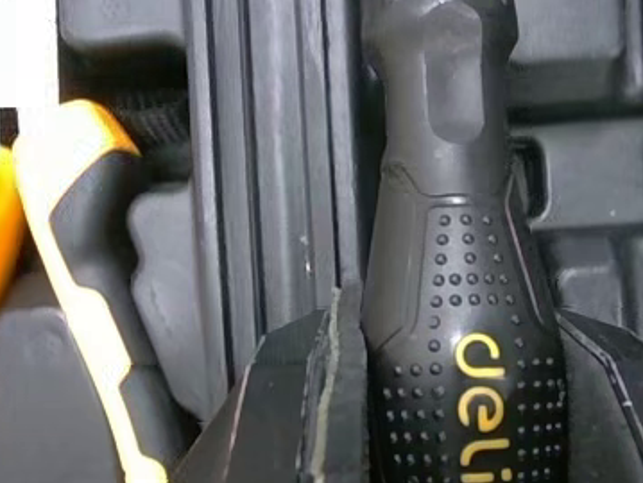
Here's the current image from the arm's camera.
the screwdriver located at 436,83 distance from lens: 0.085 m.
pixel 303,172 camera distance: 0.107 m.
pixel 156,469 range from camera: 0.106 m.
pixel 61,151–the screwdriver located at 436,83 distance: 0.061 m.
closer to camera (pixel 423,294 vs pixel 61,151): Pixel 423,294.
